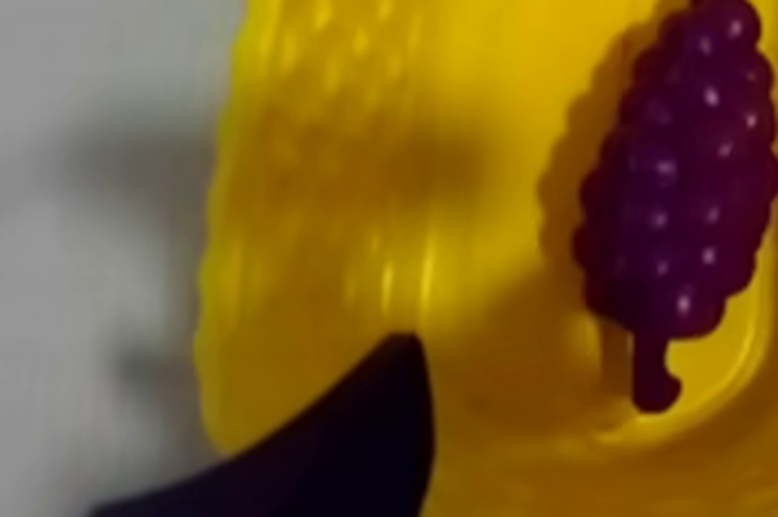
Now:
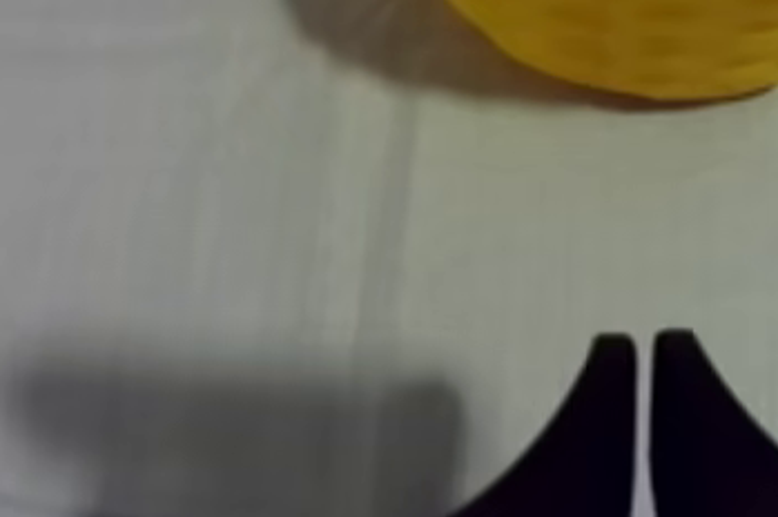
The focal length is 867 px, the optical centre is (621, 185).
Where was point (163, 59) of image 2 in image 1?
[115, 390]
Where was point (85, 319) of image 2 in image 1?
out of view
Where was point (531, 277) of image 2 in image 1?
out of view
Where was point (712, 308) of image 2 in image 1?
out of view
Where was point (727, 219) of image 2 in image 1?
out of view
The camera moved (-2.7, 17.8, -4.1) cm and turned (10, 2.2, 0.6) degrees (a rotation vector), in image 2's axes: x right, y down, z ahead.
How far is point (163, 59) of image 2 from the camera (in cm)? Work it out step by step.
Match in image 1: (115, 390)
Lens distortion: too large to triangulate
Depth by eye ~ 30.0 cm
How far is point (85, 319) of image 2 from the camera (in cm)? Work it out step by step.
Match in image 1: out of view, so can't triangulate
Depth by eye ~ 26.3 cm
